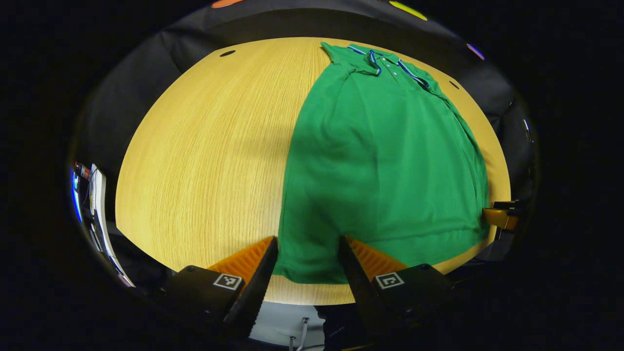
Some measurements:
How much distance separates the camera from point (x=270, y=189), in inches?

5.8 in

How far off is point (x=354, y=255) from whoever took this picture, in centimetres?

10.1 cm

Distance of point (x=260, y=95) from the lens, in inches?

7.6 in

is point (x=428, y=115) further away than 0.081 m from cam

Yes

